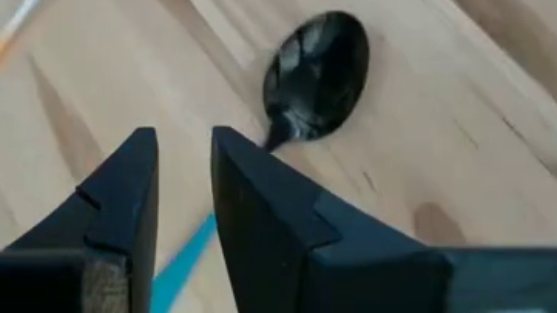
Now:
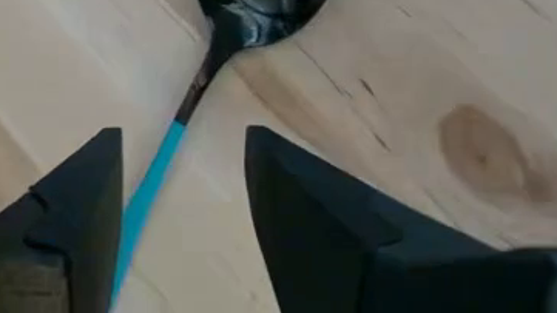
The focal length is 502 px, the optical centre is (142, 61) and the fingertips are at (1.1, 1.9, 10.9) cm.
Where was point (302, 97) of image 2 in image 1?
[323, 177]
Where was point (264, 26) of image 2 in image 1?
[305, 130]
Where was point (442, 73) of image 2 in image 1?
[417, 179]
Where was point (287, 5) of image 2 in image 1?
[320, 121]
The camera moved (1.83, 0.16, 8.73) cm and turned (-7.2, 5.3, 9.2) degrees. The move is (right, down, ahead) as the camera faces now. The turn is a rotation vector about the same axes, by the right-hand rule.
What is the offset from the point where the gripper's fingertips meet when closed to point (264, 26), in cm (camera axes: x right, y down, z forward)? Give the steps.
Same point in image 1: (305, 130)
Lens distortion: small
Without the rotation = (305, 130) rotated by (7.2, -5.3, -9.2) degrees = (258, 43)
Disparity in y = 43 - 26 = 17 px
Pixels from centre = 43 - 61 = -18 px
Depth = (focal length * move down - pixels from centre * move ahead) / disparity = (502 * 0.16 - (-18) * 8.73) / 17 = (80.32 - (-157.14)) / 17 = 237.46 / 17 = 14.0 cm
Right of the camera = (x - centre x) * depth / focal length = (264 - 142) * 14.0 / 502 = 3.4 cm
Down from the camera = (y - centre y) * depth / focal length = (26 - 61) * 14.0 / 502 = -1.0 cm
Offset = (right, down, depth) - fingertips = (3.4, -1.0, 14.0) - (1.1, 1.9, 10.9) = (2.3, -2.9, 3.1) cm
If I closed now, would that point be between the fingertips? no
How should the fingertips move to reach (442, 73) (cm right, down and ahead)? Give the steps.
Same point in image 1: (417, 179)
Lens distortion: small
Without the rotation = (417, 179) rotated by (7.2, -5.3, -9.2) degrees = (365, 72)
Disparity in x = 365 - 442 = -77 px
Pixels from centre = 365 - 142 = 223 px
Depth = (focal length * move right - pixels from centre * move ahead) / disparity = (502 * 1.83 - 223 * 8.73) / (-77) = (918.66 - 1946.79) / (-77) = -1028.13 / (-77) = 13.4 cm
Right of the camera = (x - centre x) * depth / focal length = (442 - 142) * 13.4 / 502 = 8.0 cm
Down from the camera = (y - centre y) * depth / focal length = (73 - 61) * 13.4 / 502 = 0.3 cm
Offset = (right, down, depth) - fingertips = (8.0, 0.3, 13.4) - (1.1, 1.9, 10.9) = (6.9, -1.6, 2.5) cm
If I closed now, would that point be between the fingertips? no
